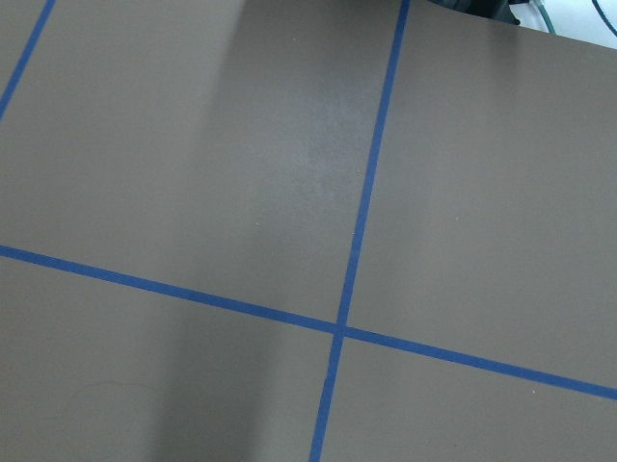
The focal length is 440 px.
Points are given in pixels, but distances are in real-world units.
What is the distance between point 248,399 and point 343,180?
0.238 m

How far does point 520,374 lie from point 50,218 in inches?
19.29

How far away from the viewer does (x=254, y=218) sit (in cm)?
45.7

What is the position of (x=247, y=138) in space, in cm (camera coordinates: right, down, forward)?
(-6.6, -9.9, 48.0)

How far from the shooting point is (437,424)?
1.369ft

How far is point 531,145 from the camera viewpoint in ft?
1.625

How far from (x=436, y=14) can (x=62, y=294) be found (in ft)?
1.694

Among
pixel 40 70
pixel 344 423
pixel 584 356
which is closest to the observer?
pixel 344 423

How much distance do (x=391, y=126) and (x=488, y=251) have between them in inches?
6.67

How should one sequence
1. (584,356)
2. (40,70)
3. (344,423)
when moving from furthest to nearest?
1. (40,70)
2. (584,356)
3. (344,423)

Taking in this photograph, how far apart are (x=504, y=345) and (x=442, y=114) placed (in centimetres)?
25.5

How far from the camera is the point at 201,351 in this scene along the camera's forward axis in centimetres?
42.2

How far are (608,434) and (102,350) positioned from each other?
488 mm

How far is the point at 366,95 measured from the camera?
1.644ft

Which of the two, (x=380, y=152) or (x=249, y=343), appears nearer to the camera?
(x=249, y=343)

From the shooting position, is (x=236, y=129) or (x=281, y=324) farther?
(x=236, y=129)

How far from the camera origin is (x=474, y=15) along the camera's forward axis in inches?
21.42

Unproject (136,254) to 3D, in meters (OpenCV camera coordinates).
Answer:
(-0.171, 0.025, 0.442)

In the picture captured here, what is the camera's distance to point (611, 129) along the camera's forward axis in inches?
19.93

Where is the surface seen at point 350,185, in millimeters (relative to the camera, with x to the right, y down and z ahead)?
(44, -47, 472)

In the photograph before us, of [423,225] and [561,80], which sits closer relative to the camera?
[423,225]

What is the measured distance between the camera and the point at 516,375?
1.419 feet

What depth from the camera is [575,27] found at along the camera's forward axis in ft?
1.853
